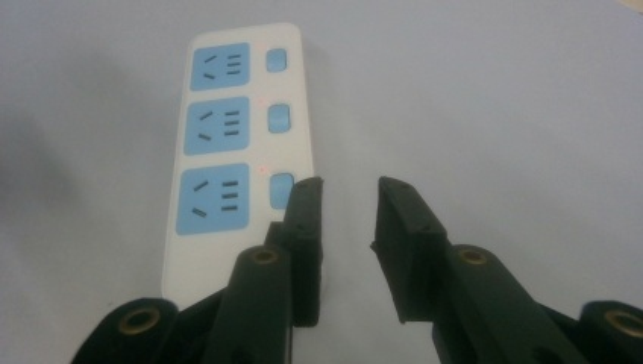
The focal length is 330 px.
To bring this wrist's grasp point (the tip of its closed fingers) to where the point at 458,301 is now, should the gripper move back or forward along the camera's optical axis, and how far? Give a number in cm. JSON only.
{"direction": "back", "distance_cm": 5.0}

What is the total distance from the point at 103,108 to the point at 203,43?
0.281ft

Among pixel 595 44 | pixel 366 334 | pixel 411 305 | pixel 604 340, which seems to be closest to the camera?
pixel 604 340

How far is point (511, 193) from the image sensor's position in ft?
0.585

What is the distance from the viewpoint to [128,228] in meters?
0.184

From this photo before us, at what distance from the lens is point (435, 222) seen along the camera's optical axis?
0.255 ft

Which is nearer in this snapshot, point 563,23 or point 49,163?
point 49,163

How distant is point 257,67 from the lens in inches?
7.52

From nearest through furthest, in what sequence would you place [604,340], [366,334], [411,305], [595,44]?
[604,340] → [411,305] → [366,334] → [595,44]

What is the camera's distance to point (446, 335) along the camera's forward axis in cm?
6.8

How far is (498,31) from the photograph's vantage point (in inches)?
9.05

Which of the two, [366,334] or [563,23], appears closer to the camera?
[366,334]

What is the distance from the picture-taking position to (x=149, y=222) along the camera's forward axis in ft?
0.606

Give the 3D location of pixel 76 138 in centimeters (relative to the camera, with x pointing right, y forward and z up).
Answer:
(-15.9, 21.3, 2.8)

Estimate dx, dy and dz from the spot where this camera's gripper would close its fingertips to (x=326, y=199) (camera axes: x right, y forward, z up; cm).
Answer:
(-0.6, 7.1, -0.3)

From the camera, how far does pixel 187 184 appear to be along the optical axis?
16.0cm

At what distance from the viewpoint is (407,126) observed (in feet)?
0.659

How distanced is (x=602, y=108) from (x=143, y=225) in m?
0.279

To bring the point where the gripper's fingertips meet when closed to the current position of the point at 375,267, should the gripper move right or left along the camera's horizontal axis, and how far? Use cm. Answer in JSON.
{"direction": "right", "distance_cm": 1.9}

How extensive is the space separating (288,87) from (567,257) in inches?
6.63

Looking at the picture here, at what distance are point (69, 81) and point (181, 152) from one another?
0.140 m

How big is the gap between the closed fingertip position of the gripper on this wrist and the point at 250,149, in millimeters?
74

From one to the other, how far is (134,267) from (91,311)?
0.028 metres

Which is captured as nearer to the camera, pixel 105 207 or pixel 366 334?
pixel 366 334

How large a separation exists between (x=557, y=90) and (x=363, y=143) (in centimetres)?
12.8

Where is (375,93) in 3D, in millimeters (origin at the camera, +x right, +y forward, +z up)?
(35, 213, 57)

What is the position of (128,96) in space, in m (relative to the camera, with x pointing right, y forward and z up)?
(-0.133, 0.226, 0.059)
